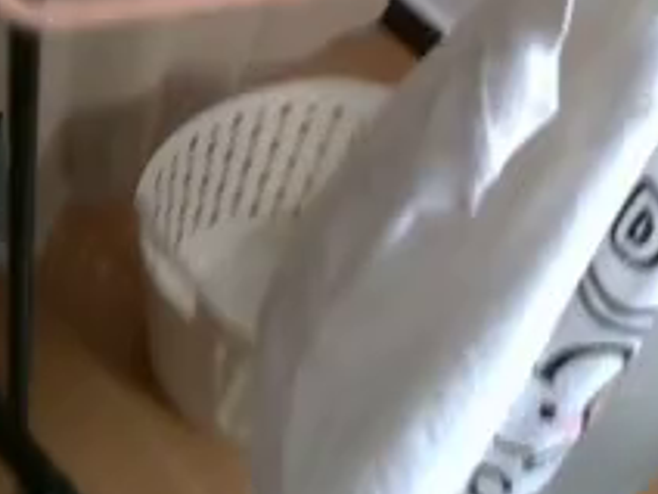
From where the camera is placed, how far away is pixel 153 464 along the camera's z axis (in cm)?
130.8

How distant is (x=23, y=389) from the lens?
3.717 ft

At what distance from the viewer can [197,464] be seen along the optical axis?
4.336 ft

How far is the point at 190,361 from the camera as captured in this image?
1191mm

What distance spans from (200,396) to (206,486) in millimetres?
137

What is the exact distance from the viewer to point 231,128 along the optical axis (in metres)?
1.28

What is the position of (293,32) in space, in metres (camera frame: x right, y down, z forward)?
(-0.060, -0.352, 1.647)

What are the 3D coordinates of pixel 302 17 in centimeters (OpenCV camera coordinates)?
(-4.5, -37.3, 162.9)

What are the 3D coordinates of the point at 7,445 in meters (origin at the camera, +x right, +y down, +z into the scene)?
(-0.397, 0.243, 1.258)

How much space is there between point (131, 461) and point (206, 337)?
29.6 centimetres

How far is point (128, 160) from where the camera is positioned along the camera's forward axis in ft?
4.88

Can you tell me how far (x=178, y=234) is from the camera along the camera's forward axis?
4.581 ft

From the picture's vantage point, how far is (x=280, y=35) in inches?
64.16

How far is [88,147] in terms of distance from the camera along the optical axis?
4.759 feet
